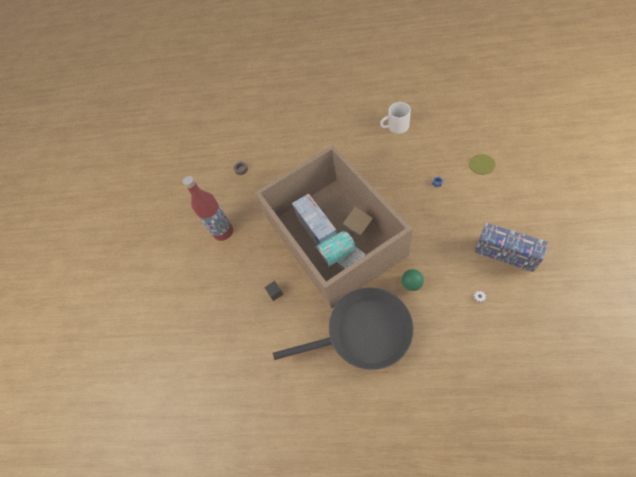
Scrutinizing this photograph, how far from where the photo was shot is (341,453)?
107.2cm

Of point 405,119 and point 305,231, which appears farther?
point 405,119

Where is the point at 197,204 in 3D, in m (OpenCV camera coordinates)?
(-0.366, -0.103, 1.254)

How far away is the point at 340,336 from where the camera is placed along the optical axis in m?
1.21

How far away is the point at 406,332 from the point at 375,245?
30.3cm

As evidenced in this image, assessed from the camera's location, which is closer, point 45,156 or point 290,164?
point 290,164

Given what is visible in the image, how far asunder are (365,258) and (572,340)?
23.82 inches

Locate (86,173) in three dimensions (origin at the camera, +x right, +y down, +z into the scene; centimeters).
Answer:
(-94.1, -26.3, 167.5)

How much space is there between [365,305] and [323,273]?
0.17 m

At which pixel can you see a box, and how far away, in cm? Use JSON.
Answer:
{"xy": [511, 247], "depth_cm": 118.1}

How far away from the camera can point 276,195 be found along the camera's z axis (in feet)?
4.43

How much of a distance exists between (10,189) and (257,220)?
3.544ft

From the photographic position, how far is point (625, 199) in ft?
4.27

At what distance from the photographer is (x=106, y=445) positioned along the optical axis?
3.812ft

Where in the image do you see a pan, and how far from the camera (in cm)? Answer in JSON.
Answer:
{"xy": [365, 330], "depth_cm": 121.3}

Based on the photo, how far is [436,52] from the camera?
1733mm

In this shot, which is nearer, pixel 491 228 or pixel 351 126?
pixel 491 228

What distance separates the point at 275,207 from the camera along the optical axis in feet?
4.59

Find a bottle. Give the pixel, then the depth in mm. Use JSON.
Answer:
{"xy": [209, 211], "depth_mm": 1278}

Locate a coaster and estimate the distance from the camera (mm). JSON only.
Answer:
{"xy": [482, 164], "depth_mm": 1432}

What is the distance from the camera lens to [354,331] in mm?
1215
